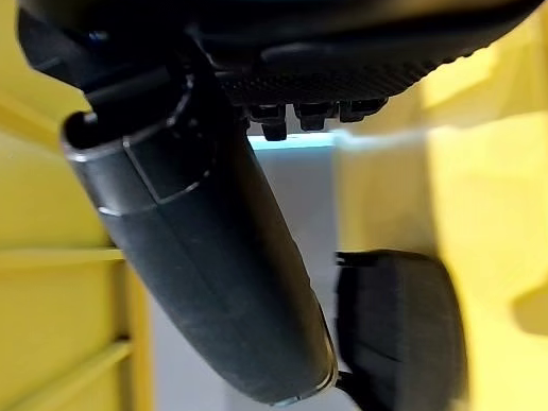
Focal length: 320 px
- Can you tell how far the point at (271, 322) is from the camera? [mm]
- About 74 mm from the camera.
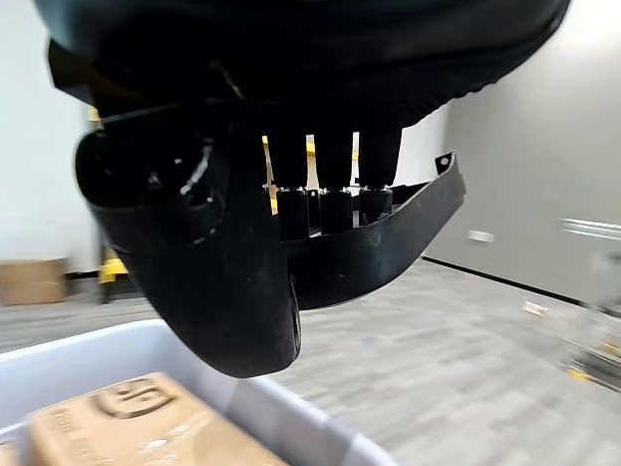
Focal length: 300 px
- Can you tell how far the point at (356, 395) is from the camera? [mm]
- About 1018 mm from the camera.
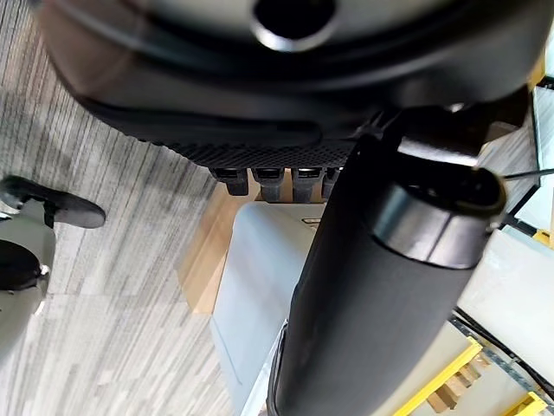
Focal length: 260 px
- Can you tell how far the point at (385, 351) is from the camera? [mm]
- About 65 mm from the camera.
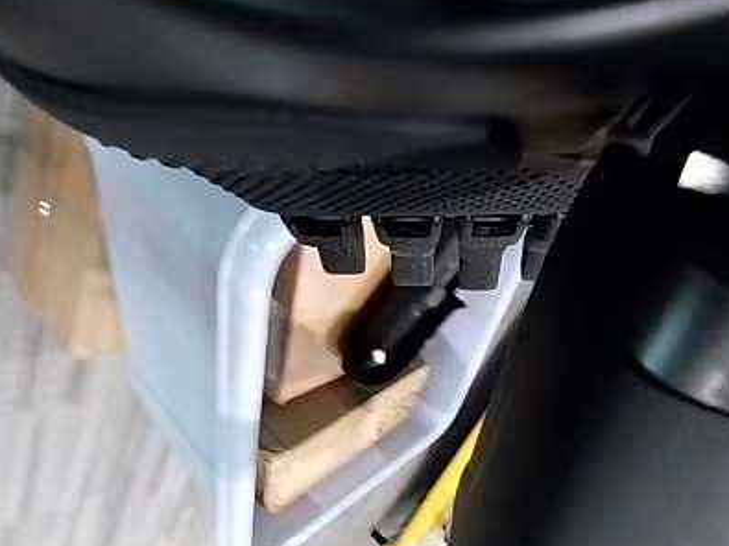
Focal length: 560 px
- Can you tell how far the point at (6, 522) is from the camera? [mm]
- About 1108 mm from the camera.
